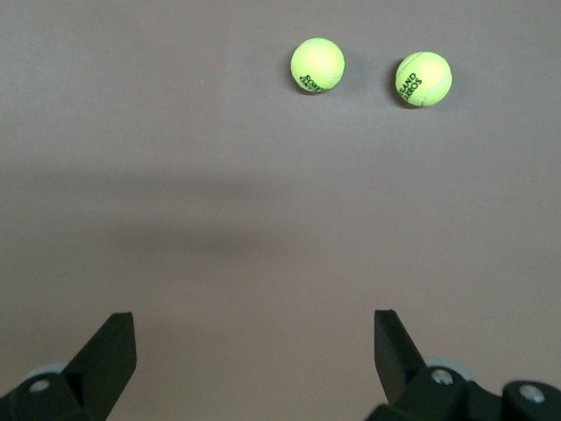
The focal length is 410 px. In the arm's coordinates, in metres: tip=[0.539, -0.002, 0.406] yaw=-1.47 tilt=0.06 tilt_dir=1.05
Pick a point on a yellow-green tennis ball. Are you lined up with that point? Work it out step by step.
Yellow-green tennis ball: at (317, 61)
Where the gripper would land: (284, 187)
Gap right in the image ≈ 0.043 m
Gap up in the image ≈ 0.161 m
Image right, in the arm's axes = (cos(yaw), sin(yaw)) = (cos(-1.47), sin(-1.47)) = (0.101, -0.995)
Image up, in the arm's axes = (-sin(yaw), cos(yaw)) = (0.995, 0.101)
Move = gap right × image right + gap up × image up = 0.043 × (0.101, -0.995) + 0.161 × (0.995, 0.101) = (0.165, -0.027) m
New position = tip + move = (0.539, -0.002) + (0.165, -0.027) = (0.704, -0.029) m
Distance to move = √(0.165² + (-0.027)²) = 0.167 m
Lined up (within 0.02 m)? 0.167 ≥ 0.02, so no
